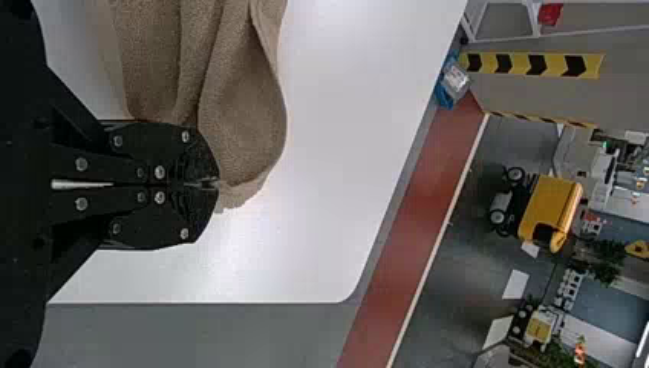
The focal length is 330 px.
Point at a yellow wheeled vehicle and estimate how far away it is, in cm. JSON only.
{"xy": [533, 210], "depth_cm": 352.1}
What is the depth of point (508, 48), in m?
2.052
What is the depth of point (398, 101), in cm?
51.2
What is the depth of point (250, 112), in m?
0.336
